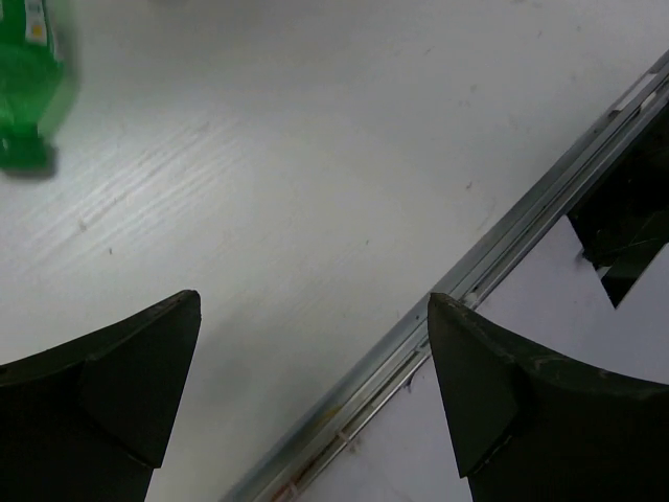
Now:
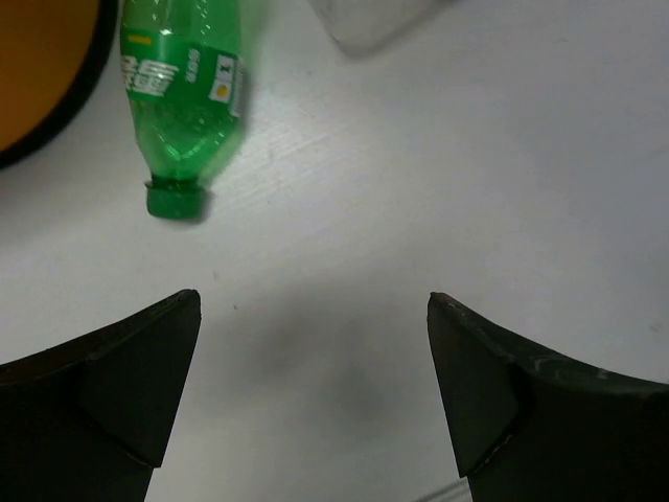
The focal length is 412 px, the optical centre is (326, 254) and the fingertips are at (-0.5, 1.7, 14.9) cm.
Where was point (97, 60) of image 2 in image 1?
out of view
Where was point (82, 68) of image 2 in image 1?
out of view
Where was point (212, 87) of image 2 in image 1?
[26, 24]
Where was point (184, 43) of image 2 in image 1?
out of view
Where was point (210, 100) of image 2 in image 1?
[28, 42]
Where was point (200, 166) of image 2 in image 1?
[36, 115]
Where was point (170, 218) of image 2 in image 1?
[17, 170]
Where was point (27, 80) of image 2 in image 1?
out of view
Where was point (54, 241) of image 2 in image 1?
out of view
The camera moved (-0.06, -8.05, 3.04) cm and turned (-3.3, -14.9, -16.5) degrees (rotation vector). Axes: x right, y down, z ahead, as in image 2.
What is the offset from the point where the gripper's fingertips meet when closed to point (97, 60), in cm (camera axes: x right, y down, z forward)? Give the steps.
Match in image 1: out of view, so can't triangulate
Estimated depth ≈ 23.7 cm
Right of the camera ≈ -13.4 cm
Down from the camera ≈ -11.4 cm
From the fingertips = (right, down, depth) - fingertips = (-13.4, -11.4, 23.7) - (-0.5, 1.7, 14.9) = (-12.9, -13.1, 8.8) cm
Is that point where the fingertips would close? no
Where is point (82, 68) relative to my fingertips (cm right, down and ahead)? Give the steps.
Match in image 1: out of view, so can't triangulate
Estimated depth ≈ 23.1 cm
Right of the camera ≈ -13.9 cm
Down from the camera ≈ -10.6 cm
From the fingertips = (right, down, depth) - fingertips = (-13.9, -10.6, 23.1) - (-0.5, 1.7, 14.9) = (-13.4, -12.3, 8.2) cm
Is that point where the fingertips would close? no
